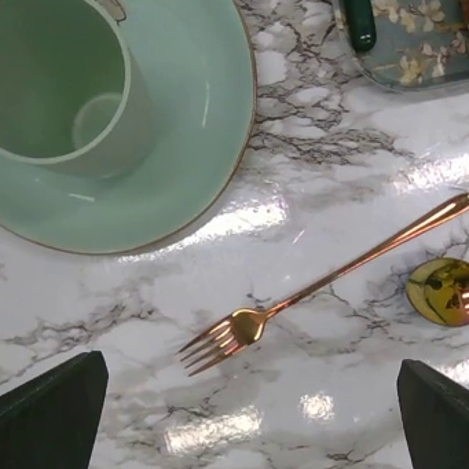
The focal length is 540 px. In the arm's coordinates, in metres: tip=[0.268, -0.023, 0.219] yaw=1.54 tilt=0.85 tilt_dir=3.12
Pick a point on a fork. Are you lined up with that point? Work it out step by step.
Fork: at (240, 330)
Where the gripper would land if it went straight down: (262, 323)
Offset right in the image ≈ -0.015 m
Offset up in the image ≈ -0.005 m
Image right, in the arm's axes = (cos(yaw), sin(yaw)) = (cos(1.54), sin(1.54)) = (0.031, 1.000)
Image up, in the arm's axes = (-sin(yaw), cos(yaw)) = (-1.000, 0.031)
Move = offset right × image right + offset up × image up = -0.015 × (0.031, 1.000) + (-0.005) × (-1.000, 0.031) = (0.005, -0.015) m
Target = tip + move = (0.268, -0.023) + (0.005, -0.015) = (0.273, -0.038) m
Length of the move = √(0.005² + (-0.015)²) = 0.016 m
Lined up (within 0.02 m)? 0.016 < 0.02, so yes
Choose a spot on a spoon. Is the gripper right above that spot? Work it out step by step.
Spoon: at (447, 289)
Where the gripper would land if it went straight down: (262, 323)
Offset right in the image ≈ 0.109 m
Offset up in the image ≈ 0.022 m
Image right, in the arm's axes = (cos(yaw), sin(yaw)) = (cos(1.54), sin(1.54)) = (0.031, 1.000)
Image up, in the arm's axes = (-sin(yaw), cos(yaw)) = (-1.000, 0.031)
Move = offset right × image right + offset up × image up = 0.109 × (0.031, 1.000) + 0.022 × (-1.000, 0.031) = (-0.019, 0.110) m
Target = tip + move = (0.268, -0.023) + (-0.019, 0.110) = (0.249, 0.087) m
Length of the move = √((-0.019)² + 0.110²) = 0.112 m
Lined up (within 0.02 m)? 0.112 ≥ 0.02, so no
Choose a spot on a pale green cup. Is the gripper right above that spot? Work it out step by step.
Pale green cup: at (50, 80)
Where the gripper would land if it went straight down: (262, 323)
Offset right in the image ≈ -0.114 m
Offset up in the image ≈ 0.136 m
Image right, in the arm's axes = (cos(yaw), sin(yaw)) = (cos(1.54), sin(1.54)) = (0.031, 1.000)
Image up, in the arm's axes = (-sin(yaw), cos(yaw)) = (-1.000, 0.031)
Move = offset right × image right + offset up × image up = -0.114 × (0.031, 1.000) + 0.136 × (-1.000, 0.031) = (-0.140, -0.110) m
Target = tip + move = (0.268, -0.023) + (-0.140, -0.110) = (0.128, -0.133) m
Length of the move = √((-0.140)² + (-0.110)²) = 0.178 m
Lined up (within 0.02 m)? 0.178 ≥ 0.02, so no
